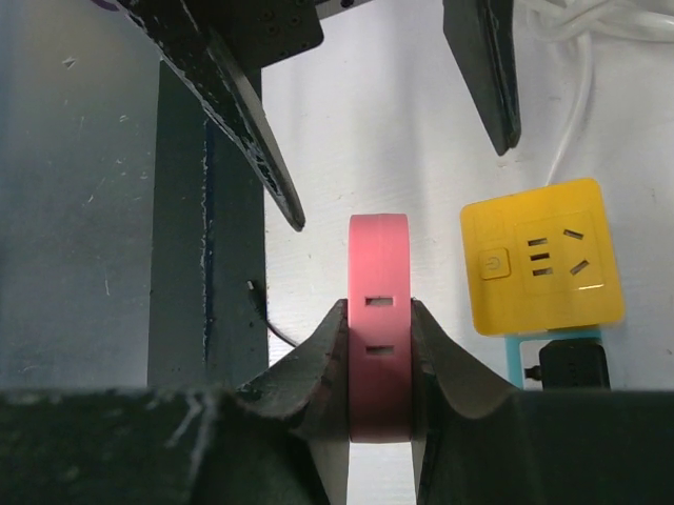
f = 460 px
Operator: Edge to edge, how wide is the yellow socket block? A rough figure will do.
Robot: 55 millimetres
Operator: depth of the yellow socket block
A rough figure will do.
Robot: 176 millimetres
